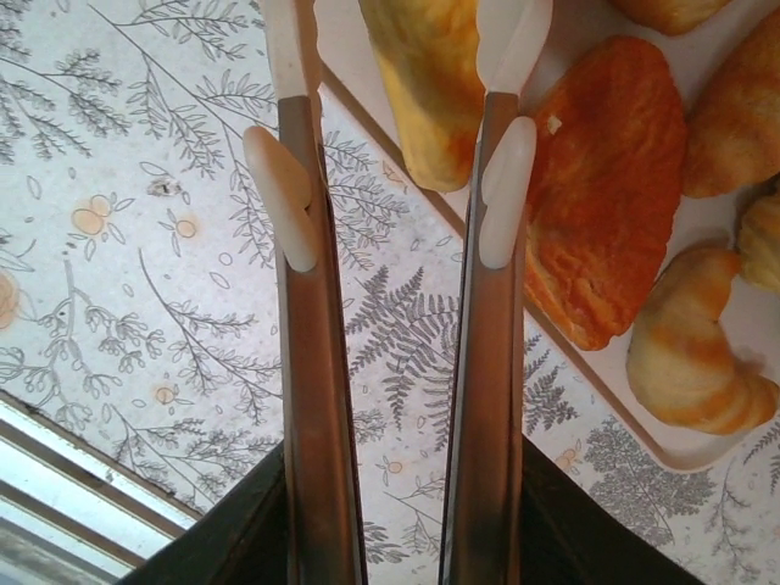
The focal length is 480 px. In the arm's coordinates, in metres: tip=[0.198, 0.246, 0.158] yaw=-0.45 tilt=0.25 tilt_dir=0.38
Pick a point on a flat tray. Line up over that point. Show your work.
Flat tray: at (616, 408)
Spot straight below the gripper: (347, 277)
Error right in the picture ~ 0.153 m
Error up in the picture ~ -0.086 m
Picture right, in the arm's axes = (cos(yaw), sin(yaw)) = (cos(-0.45), sin(-0.45)) = (0.900, -0.435)
Picture up, in the arm's axes = (-sin(yaw), cos(yaw)) = (0.435, 0.900)
Move = error right * picture right + error up * picture up = 0.153 * (0.900, -0.435) + (-0.086) * (0.435, 0.900) = (0.100, -0.144) m
New position = tip + move = (0.198, 0.246) + (0.100, -0.144) = (0.298, 0.102) m
Length of the move = sqrt(0.100**2 + (-0.144)**2) = 0.175 m
Lined up before moving (within 0.02 m)? 0.175 >= 0.02, so no
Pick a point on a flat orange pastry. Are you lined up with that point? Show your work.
Flat orange pastry: at (603, 195)
Spot straight below the gripper: (347, 277)
Error right in the picture ~ 0.107 m
Error up in the picture ~ 0.041 m
Picture right, in the arm's axes = (cos(yaw), sin(yaw)) = (cos(-0.45), sin(-0.45)) = (0.900, -0.435)
Picture up, in the arm's axes = (-sin(yaw), cos(yaw)) = (0.435, 0.900)
Move = error right * picture right + error up * picture up = 0.107 * (0.900, -0.435) + 0.041 * (0.435, 0.900) = (0.114, -0.010) m
New position = tip + move = (0.198, 0.246) + (0.114, -0.010) = (0.312, 0.236) m
Length of the move = sqrt(0.114**2 + (-0.010)**2) = 0.114 m
Lined up (within 0.02 m)? 0.114 >= 0.02, so no
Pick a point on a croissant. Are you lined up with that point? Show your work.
Croissant: at (695, 354)
Spot straight below the gripper: (347, 277)
Error right in the picture ~ 0.173 m
Error up in the picture ~ -0.042 m
Picture right, in the arm's axes = (cos(yaw), sin(yaw)) = (cos(-0.45), sin(-0.45)) = (0.900, -0.435)
Picture up, in the arm's axes = (-sin(yaw), cos(yaw)) = (0.435, 0.900)
Move = error right * picture right + error up * picture up = 0.173 * (0.900, -0.435) + (-0.042) * (0.435, 0.900) = (0.137, -0.113) m
New position = tip + move = (0.198, 0.246) + (0.137, -0.113) = (0.335, 0.133) m
Length of the move = sqrt(0.137**2 + (-0.113)**2) = 0.178 m
Lined up (within 0.02 m)? 0.178 >= 0.02, so no
